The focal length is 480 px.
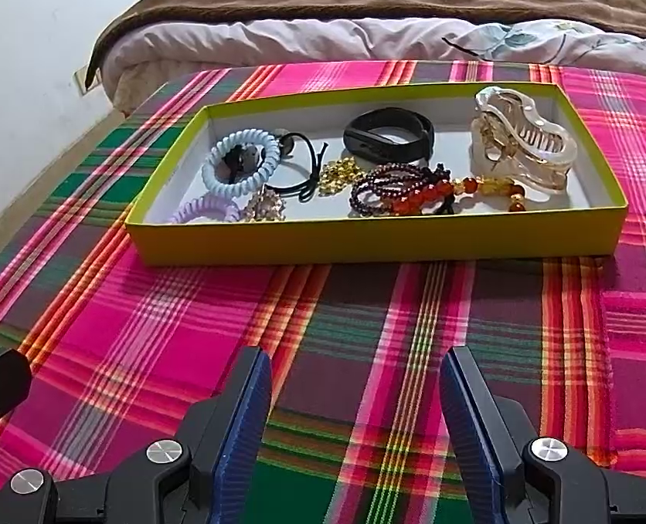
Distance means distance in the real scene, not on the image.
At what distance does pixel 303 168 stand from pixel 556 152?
0.170 meters

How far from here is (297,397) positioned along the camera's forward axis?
0.670 feet

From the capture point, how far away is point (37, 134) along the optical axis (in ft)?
4.319

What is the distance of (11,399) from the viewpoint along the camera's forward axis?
12.5 cm

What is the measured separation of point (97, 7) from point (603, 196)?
1781 millimetres

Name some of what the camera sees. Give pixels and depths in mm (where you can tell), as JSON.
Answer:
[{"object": "pale blue spiral hair tie", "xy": [240, 165]}, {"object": "black wristband", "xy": [389, 133]}, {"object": "shallow yellow-green rectangular cardboard tray", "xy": [379, 242], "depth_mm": 240}, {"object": "lilac spiral hair tie", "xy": [207, 211]}]

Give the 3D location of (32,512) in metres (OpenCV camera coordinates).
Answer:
(-0.049, 0.042, 0.060)

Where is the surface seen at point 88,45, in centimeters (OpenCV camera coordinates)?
(-85.5, -76.0, 142.9)

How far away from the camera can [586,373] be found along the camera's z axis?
0.184 m

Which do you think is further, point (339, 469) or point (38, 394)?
point (38, 394)

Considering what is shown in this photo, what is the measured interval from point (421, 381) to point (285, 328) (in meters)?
0.073

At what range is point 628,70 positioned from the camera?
0.545 m

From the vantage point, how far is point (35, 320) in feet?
0.866

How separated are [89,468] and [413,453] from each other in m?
0.147

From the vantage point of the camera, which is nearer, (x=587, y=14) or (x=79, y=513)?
(x=79, y=513)

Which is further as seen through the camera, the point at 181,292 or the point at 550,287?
the point at 181,292

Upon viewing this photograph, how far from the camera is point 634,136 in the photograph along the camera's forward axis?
30.3 cm

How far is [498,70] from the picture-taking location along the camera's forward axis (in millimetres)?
405
